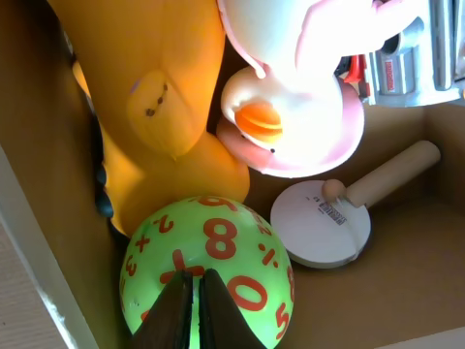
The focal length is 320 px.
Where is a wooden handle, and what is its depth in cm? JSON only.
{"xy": [418, 156], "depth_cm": 16.9}
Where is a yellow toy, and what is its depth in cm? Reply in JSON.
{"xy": [147, 43], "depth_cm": 10.0}
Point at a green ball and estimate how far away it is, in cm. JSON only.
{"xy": [205, 233], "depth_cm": 10.0}
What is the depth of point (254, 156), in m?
0.132
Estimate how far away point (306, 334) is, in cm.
12.4
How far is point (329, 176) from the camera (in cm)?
18.4
